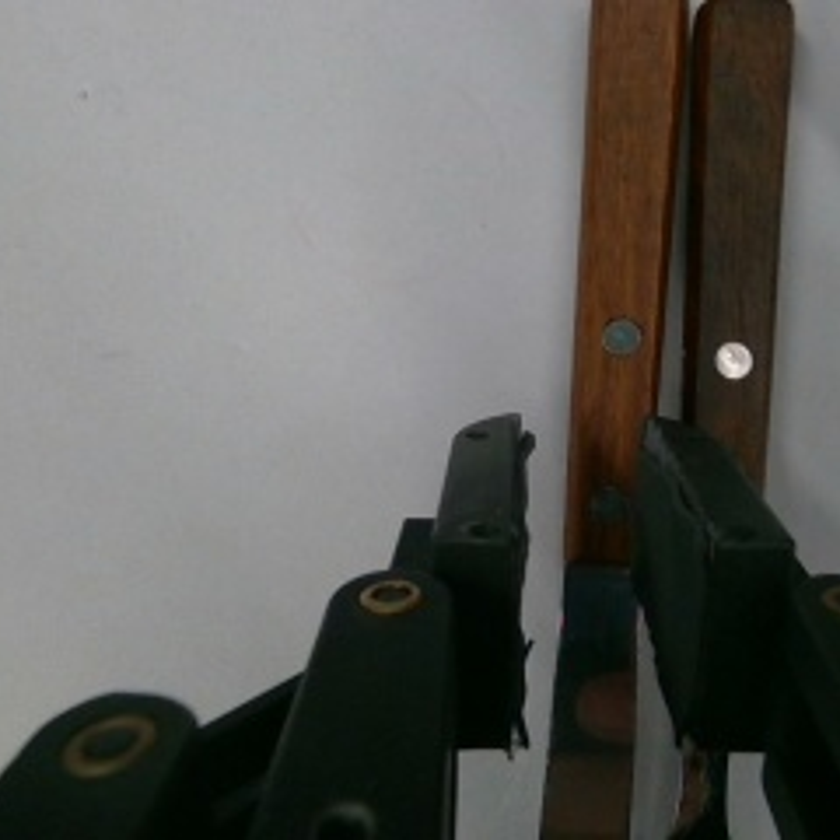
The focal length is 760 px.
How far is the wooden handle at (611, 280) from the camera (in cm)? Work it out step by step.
Actual span ~ 1.0 cm
Opposite edges: (580, 279), (664, 284)
Apparent span = sqrt((664 - 580)**2 + (284 - 279)**2) = 84 px
Distance = focal length * actual span / apparent span = 760 * 1.0 / 84 = 9.0 cm
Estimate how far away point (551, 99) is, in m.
0.134
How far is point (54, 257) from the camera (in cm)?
13.7
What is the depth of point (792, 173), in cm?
13.1
